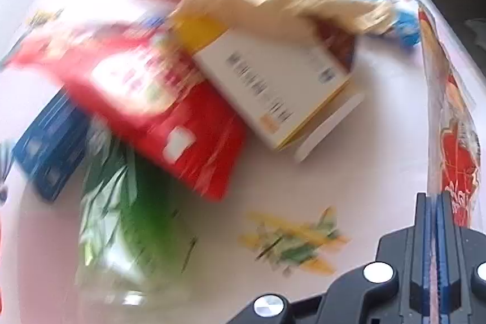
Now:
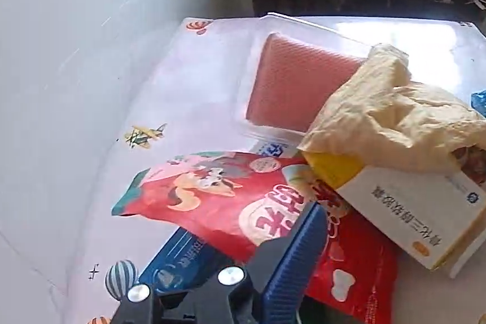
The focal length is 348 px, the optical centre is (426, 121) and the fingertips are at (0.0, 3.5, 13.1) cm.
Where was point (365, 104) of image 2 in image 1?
out of view
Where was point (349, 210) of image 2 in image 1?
[206, 76]
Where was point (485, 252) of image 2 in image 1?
[338, 140]
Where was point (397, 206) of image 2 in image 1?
[250, 75]
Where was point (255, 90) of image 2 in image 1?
out of view
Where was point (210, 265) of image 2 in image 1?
[74, 131]
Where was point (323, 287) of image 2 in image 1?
[156, 143]
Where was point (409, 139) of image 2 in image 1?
out of view
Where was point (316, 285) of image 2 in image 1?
[149, 140]
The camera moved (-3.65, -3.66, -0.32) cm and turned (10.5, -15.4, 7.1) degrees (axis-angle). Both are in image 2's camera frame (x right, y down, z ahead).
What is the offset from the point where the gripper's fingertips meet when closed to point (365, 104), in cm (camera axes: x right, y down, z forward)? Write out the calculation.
Match in image 1: out of view, so can't triangulate
Depth by eye ≈ 22.4 cm
Right of the camera = (x - centre x) · depth / focal length = (365 - 426) · 22.4 / 348 = -3.9 cm
Down from the camera = (y - centre y) · depth / focal length = (104 - 121) · 22.4 / 348 = -1.1 cm
Offset = (right, down, depth) - fingertips = (-3.9, -1.1, 22.4) - (0.0, 3.5, 13.1) = (-3.9, -4.6, 9.3) cm
Would the fingertips close on that exact spot? no
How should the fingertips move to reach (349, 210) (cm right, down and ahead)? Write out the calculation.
Match in image 1: (206, 76)
Lens distortion: too large to triangulate
Depth by eye ≈ 22.9 cm
Right of the camera ≈ -5.2 cm
Down from the camera ≈ 6.1 cm
Offset = (right, down, depth) - fingertips = (-5.2, 6.1, 22.9) - (0.0, 3.5, 13.1) = (-5.2, 2.6, 9.8) cm
Would the fingertips close on that exact spot? no
